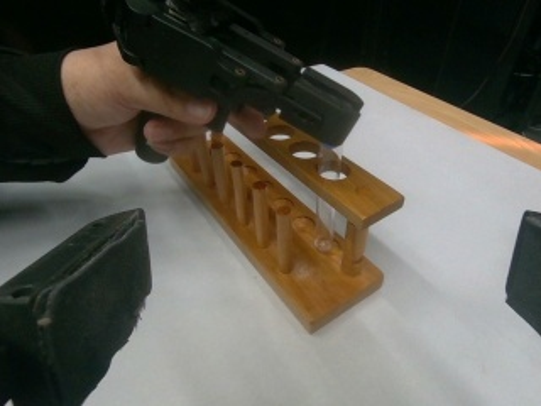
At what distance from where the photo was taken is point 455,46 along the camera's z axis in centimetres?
137.0

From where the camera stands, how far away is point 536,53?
4.815 ft

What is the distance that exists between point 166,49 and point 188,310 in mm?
168

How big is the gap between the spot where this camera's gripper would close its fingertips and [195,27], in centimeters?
13.1

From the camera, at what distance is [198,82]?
0.184 meters

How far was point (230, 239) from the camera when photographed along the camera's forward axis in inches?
12.22

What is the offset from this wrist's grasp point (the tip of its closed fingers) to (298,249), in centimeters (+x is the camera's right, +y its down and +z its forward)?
(0.7, 2.9, 16.7)

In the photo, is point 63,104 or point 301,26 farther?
point 301,26

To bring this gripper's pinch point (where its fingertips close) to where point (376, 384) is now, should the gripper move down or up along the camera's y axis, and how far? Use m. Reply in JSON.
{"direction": "down", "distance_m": 0.101}

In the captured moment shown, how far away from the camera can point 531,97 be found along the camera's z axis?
1409 mm

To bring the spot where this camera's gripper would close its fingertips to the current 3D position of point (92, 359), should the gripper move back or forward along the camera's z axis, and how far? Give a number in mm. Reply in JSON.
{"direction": "back", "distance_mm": 43}

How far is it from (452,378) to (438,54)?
1.503m

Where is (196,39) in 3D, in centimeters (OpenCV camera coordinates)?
(-3.4, -7.7, 17.5)

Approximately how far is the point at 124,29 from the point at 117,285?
5.93 inches

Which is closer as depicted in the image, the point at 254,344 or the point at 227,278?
the point at 254,344

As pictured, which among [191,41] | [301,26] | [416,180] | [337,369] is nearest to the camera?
[191,41]

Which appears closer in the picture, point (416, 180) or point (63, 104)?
point (63, 104)

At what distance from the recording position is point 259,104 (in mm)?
191

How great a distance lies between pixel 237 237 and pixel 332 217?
7.9 cm

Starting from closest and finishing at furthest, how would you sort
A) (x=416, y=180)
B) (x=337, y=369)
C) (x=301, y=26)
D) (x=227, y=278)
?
(x=337, y=369) → (x=227, y=278) → (x=416, y=180) → (x=301, y=26)

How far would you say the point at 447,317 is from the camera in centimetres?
24.6

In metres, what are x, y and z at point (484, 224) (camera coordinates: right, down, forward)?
(0.191, 0.019, 0.316)

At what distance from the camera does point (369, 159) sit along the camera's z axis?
0.400 metres

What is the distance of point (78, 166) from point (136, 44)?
157 millimetres

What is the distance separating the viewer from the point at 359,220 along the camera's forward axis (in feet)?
0.667

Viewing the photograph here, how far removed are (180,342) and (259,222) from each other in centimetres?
9.5

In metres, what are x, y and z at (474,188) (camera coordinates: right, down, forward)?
(0.203, -0.014, 0.355)
